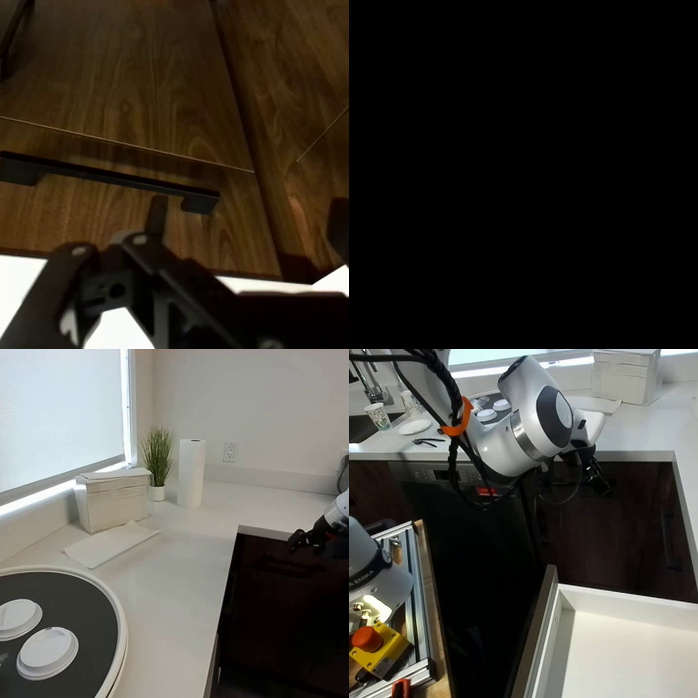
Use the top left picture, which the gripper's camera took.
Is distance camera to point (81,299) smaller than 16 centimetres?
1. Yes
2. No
1. Yes
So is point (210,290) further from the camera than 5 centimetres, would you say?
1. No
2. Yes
2. Yes
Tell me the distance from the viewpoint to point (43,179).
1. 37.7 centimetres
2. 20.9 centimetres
1. 37.7 centimetres
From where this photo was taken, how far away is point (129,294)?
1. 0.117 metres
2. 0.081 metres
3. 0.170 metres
1. 0.117 metres
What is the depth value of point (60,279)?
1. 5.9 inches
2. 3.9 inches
2. 3.9 inches
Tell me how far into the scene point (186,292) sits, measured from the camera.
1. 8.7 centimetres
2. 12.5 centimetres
1. 8.7 centimetres
